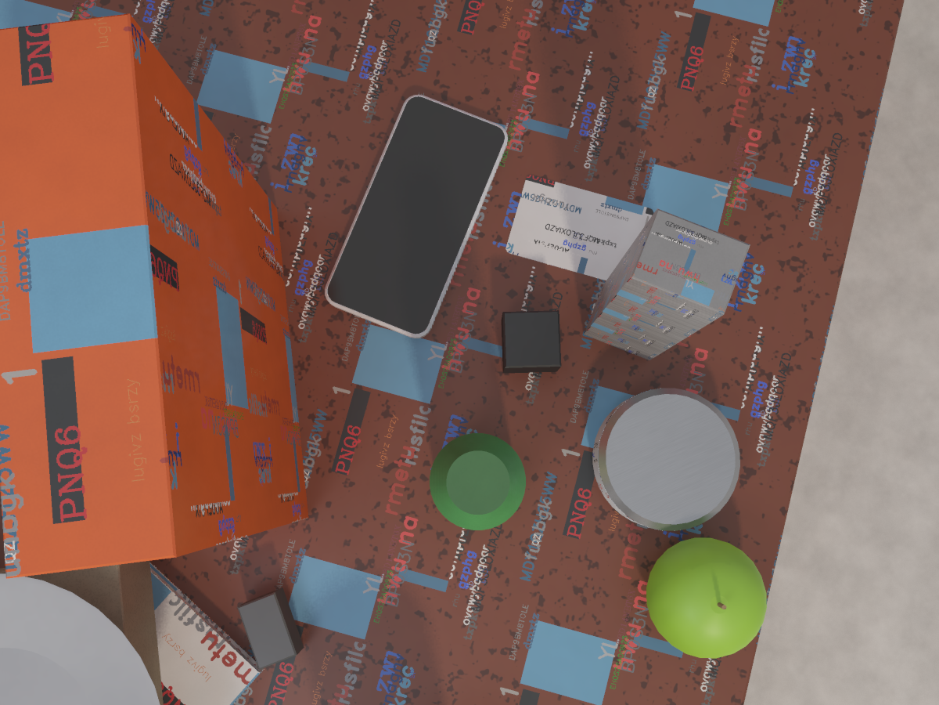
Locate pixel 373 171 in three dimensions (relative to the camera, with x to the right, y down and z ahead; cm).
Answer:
(-6.3, -11.8, 62.5)

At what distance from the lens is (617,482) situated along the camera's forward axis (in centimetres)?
56.5

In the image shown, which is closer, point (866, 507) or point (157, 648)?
point (157, 648)

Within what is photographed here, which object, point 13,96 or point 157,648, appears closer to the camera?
point 13,96

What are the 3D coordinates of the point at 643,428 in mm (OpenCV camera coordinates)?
(104, 45, 569)

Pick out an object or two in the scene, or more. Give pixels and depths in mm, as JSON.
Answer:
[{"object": "block", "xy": [271, 628], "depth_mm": 565}, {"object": "box", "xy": [133, 313], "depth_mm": 341}]

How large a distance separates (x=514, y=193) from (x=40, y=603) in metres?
0.370

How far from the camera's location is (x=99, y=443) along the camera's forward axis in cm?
33.5

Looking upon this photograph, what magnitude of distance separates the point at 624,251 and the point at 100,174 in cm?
35.7

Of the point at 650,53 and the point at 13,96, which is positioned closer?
the point at 13,96

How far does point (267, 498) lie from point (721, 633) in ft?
0.852

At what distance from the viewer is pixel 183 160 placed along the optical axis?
40.5cm

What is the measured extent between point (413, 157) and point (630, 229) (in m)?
0.148

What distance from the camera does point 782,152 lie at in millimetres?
626

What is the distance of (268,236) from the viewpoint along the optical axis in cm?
57.8

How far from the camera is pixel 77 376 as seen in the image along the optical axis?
0.338 meters

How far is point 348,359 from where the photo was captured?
0.610 meters

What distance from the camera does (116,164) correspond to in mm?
348
